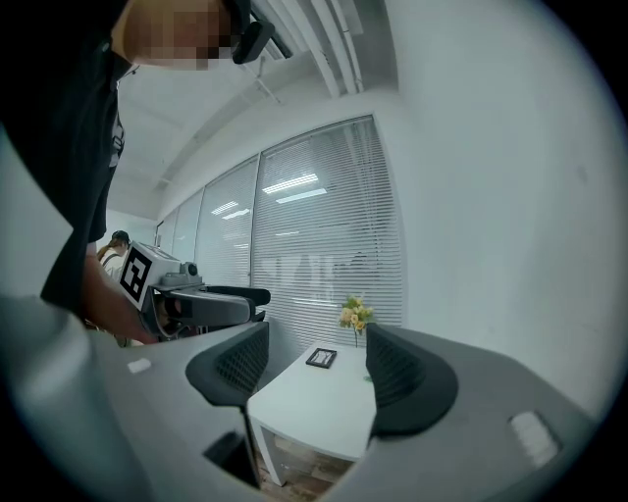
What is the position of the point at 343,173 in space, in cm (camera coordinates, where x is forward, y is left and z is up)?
(97.6, -19.9, 55.3)

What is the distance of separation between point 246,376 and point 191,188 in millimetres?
3206

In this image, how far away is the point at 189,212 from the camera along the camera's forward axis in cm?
200.1

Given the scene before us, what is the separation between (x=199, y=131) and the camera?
1909mm

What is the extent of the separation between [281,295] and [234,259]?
2.060ft

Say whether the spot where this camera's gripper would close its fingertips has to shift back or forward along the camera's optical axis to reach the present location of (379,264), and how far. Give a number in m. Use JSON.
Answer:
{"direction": "forward", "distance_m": 0.713}

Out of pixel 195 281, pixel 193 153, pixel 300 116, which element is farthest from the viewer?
pixel 193 153

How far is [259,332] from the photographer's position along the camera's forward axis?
80 millimetres

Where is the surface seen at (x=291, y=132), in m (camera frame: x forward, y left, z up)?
(1.220, 0.233, 1.153)

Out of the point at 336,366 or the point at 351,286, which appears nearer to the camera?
the point at 336,366

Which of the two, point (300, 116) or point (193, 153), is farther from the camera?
point (193, 153)

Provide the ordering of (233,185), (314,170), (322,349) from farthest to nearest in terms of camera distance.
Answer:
(233,185)
(314,170)
(322,349)

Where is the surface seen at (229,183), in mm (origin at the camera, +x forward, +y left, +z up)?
(1544, 1034, 803)

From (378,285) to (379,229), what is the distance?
32.8 centimetres

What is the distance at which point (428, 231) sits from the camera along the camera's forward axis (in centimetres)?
70.4

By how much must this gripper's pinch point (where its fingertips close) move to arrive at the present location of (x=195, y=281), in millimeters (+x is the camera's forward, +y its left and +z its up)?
(70, 164, 9)

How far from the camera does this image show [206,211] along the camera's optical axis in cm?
170.5

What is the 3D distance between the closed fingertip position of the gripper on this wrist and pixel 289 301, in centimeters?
98.0

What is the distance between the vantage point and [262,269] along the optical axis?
1.15 meters

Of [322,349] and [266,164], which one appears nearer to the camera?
[322,349]

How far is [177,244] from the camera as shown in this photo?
6.942ft

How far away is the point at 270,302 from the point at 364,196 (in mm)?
1016

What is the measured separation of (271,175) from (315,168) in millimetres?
447

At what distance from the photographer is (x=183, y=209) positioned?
220.7cm

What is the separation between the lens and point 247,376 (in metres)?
0.06

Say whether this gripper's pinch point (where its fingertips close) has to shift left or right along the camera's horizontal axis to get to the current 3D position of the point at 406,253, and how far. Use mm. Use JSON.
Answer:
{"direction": "right", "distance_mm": 505}

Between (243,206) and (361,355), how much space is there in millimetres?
1525
